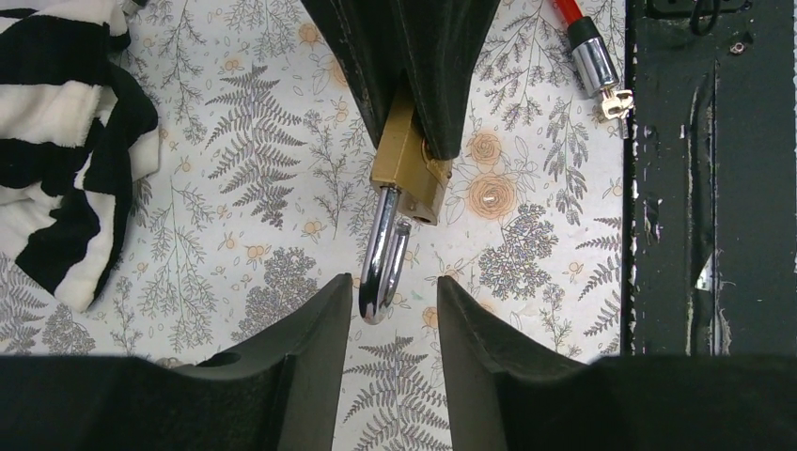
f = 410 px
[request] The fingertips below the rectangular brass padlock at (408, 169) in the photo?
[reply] yes
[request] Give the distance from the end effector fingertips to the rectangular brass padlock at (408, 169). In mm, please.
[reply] approx. 44 millimeters
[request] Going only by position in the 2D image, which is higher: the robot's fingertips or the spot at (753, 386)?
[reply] the robot's fingertips
